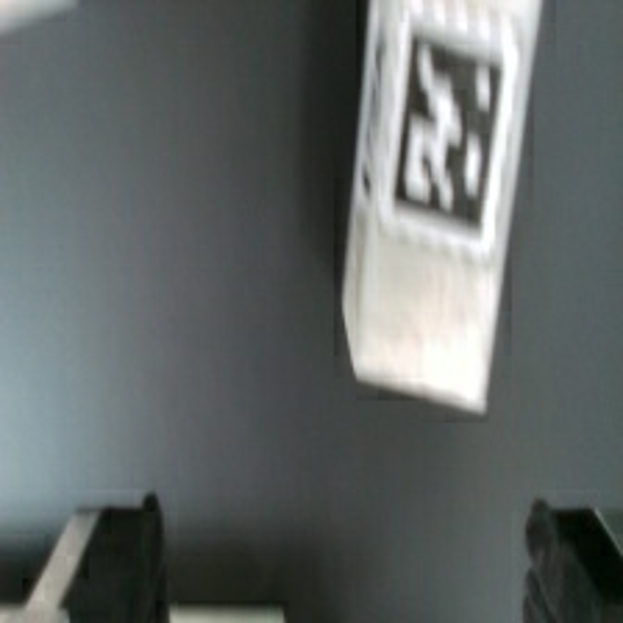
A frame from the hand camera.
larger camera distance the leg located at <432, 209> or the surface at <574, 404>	surface at <574, 404>
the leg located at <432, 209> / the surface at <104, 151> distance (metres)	0.089
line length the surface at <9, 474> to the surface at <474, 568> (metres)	0.143
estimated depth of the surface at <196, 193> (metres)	0.124
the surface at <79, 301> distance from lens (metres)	0.127
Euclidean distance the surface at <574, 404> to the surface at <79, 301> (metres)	0.147
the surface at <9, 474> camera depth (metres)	0.132
